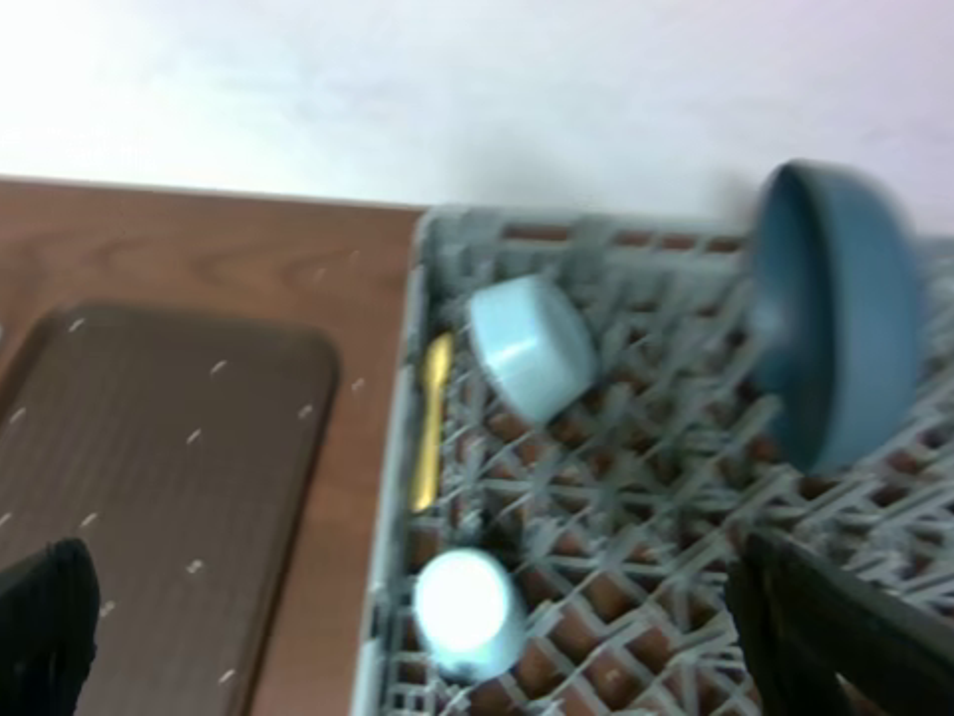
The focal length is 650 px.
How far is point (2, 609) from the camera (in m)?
0.074
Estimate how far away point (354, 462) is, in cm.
54.7
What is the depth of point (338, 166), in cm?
66.4
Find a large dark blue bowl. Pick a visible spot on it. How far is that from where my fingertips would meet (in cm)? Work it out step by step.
Where the fingertips would meet: at (399, 591), depth ≈ 9.5 cm
Large dark blue bowl: at (829, 229), depth ≈ 34.9 cm
Forward = object depth - fingertip depth = 34.9 - 9.5 = 25.4 cm
Right of the fingertips ≈ 23.4 cm
Down from the fingertips ≈ -10.3 cm
Distance = √(forward² + right² + down²) = √(25.4² + 23.4² + (-10.3)²) = 36.0 cm
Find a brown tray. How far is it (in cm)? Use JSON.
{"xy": [140, 454], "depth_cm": 55.4}
